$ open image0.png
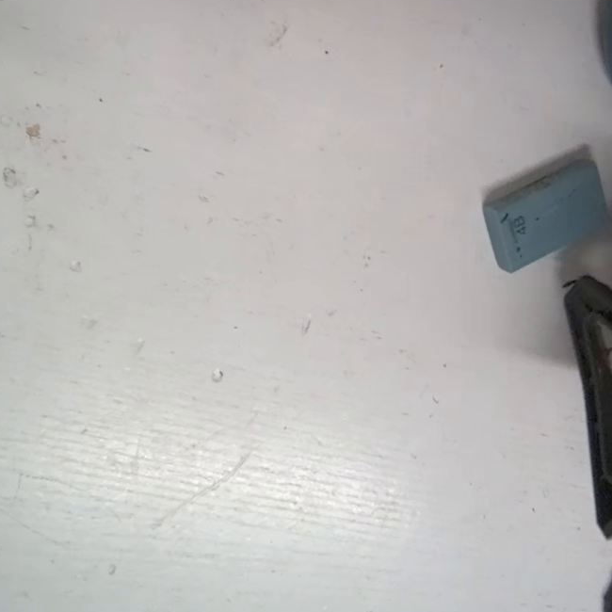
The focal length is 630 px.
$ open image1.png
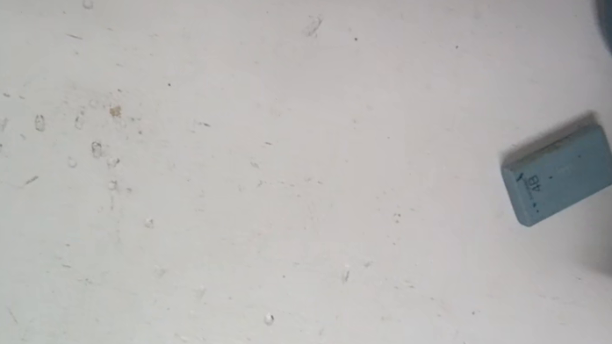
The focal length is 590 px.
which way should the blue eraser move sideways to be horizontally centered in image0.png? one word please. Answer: left
